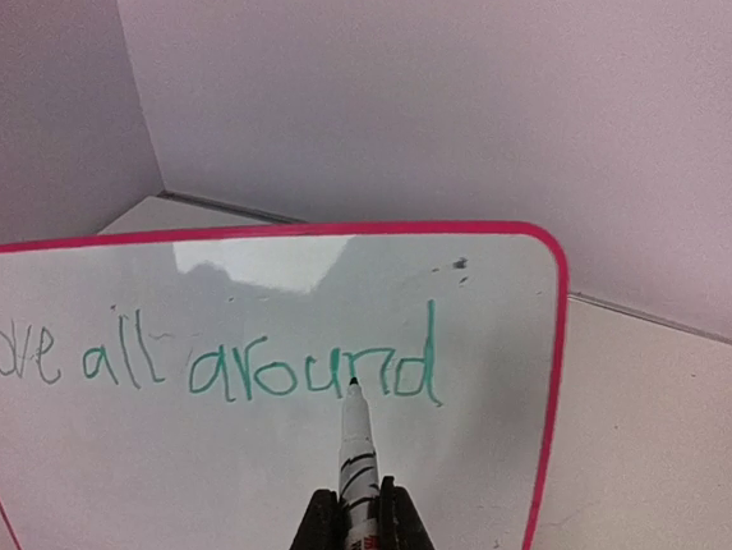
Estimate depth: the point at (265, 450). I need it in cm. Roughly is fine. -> 21 cm
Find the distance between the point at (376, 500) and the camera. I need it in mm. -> 82 mm
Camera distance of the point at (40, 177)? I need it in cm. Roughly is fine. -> 64 cm
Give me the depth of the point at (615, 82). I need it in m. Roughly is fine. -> 0.40 m
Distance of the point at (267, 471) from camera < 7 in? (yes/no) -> no
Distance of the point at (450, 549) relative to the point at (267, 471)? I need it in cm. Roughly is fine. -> 11 cm
